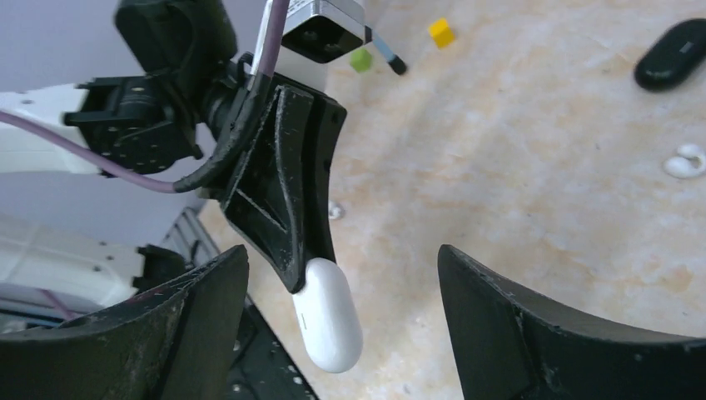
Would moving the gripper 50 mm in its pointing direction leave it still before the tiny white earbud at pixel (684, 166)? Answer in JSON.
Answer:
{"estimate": true}
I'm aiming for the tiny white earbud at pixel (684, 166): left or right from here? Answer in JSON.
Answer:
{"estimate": "right"}
